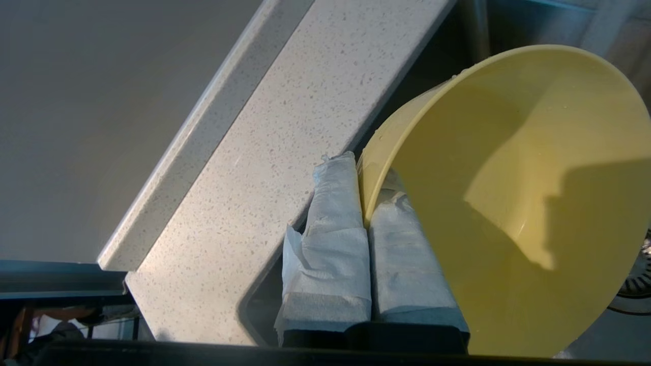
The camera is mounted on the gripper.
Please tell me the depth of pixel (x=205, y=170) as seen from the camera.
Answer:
14.9 in.
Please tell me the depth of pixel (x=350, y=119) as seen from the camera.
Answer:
12.3 in.
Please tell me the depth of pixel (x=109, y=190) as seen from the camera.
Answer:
13.4 in.
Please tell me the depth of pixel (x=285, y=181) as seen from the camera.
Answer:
13.0 in.
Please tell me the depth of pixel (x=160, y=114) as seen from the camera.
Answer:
13.1 in.
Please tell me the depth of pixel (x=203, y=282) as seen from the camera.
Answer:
13.6 in.
